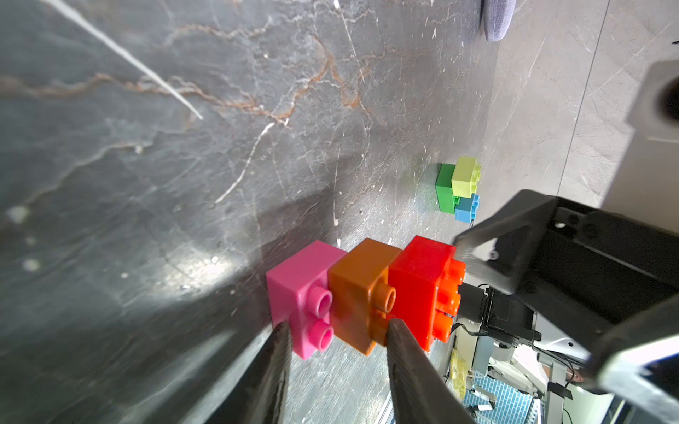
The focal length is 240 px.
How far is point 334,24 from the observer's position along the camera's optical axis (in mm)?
102

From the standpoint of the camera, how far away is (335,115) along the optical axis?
113mm

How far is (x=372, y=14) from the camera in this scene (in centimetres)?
12.3

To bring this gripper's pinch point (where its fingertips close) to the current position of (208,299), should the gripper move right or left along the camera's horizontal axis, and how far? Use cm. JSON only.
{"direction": "left", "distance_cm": 4.2}

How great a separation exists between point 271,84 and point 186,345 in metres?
0.08

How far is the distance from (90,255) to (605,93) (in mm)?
836

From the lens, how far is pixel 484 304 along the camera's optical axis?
1.518 feet

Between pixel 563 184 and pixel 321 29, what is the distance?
76.6 cm

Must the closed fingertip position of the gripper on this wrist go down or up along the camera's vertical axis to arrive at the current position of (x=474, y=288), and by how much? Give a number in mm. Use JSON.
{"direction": "down", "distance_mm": 114}

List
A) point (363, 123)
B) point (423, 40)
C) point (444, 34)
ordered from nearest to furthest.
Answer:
point (363, 123)
point (423, 40)
point (444, 34)

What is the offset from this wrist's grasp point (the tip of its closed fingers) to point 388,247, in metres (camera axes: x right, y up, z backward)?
(0.022, 0.031, -0.013)

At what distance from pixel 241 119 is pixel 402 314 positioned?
0.300 ft

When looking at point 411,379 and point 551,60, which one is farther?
point 551,60

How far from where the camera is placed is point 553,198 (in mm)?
161

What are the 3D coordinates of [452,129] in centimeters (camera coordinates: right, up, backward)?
(14.8, 9.0, -31.0)

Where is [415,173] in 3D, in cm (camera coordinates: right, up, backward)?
(7.1, 2.6, -22.1)

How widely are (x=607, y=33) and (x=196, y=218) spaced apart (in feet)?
2.70

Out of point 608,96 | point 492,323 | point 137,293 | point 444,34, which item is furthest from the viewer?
point 608,96

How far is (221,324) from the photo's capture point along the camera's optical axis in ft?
0.27

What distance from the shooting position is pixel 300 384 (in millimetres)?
128

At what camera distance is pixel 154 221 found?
0.06 metres

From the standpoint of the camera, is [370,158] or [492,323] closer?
[370,158]

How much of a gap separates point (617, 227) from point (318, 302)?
6.55 inches

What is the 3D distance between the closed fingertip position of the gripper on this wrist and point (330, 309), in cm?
1.0

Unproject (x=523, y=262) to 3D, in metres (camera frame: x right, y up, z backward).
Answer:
(0.132, -0.040, -0.170)

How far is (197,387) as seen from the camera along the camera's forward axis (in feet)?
0.26

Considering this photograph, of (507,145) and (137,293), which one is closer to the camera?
(137,293)
